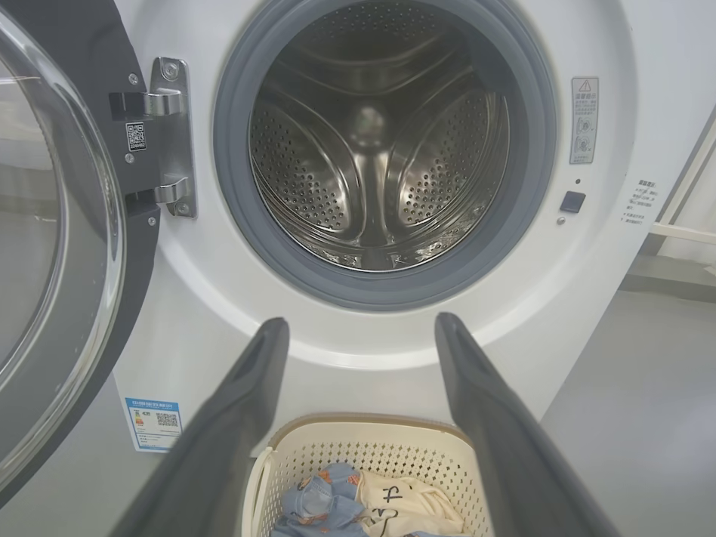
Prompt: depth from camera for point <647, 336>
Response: The camera is 105.8cm from point <647, 336>.

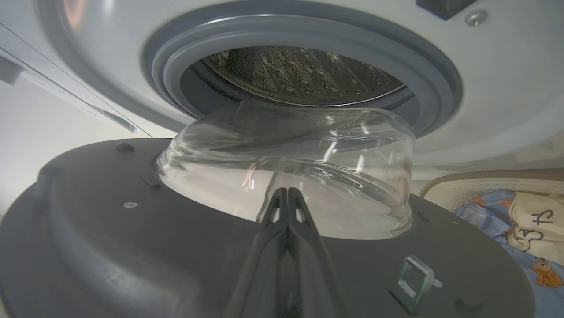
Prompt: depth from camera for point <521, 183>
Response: The camera is 32.8cm from point <521, 183>.

